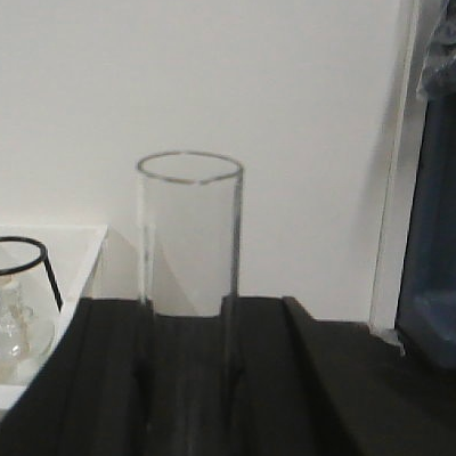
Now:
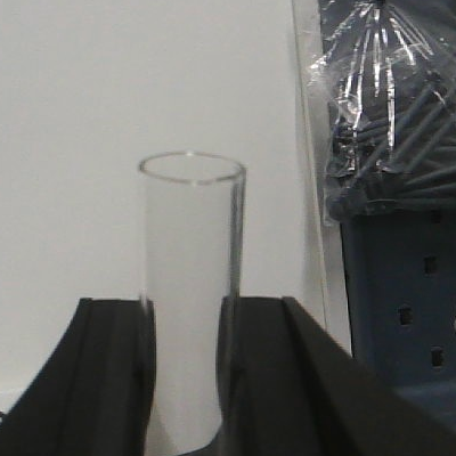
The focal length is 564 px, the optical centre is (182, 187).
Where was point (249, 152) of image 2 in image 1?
[341, 8]
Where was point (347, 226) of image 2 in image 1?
[437, 107]
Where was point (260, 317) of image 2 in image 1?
on the gripper
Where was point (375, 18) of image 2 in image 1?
out of view
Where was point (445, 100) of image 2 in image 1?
out of view
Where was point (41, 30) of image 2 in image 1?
out of view
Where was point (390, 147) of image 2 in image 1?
out of view
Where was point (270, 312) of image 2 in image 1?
on the gripper
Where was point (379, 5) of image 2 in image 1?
out of view
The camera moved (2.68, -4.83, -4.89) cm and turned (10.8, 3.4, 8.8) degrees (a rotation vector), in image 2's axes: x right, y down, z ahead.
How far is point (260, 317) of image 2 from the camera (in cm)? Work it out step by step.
In image 1: it moves with the camera, so can't triangulate
Estimated depth: about 10.6 cm
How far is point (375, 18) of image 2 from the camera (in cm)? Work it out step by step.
In image 1: out of view, so can't triangulate
Estimated depth: about 60.8 cm
